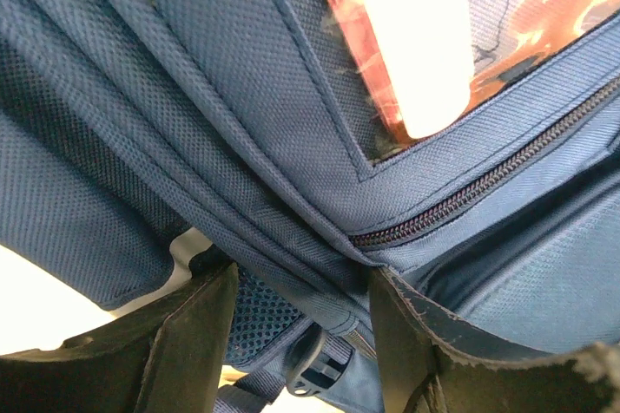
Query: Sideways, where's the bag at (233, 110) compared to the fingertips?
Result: left 13 mm
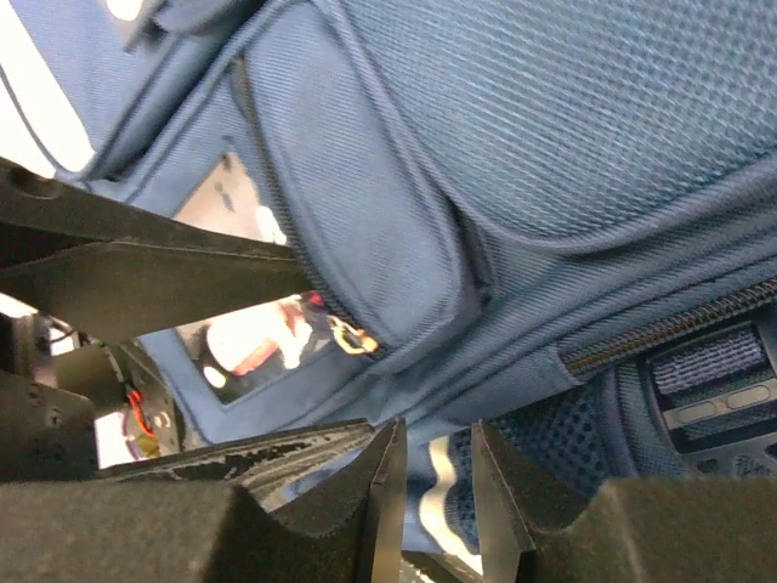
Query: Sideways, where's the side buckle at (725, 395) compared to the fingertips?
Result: right 57 mm
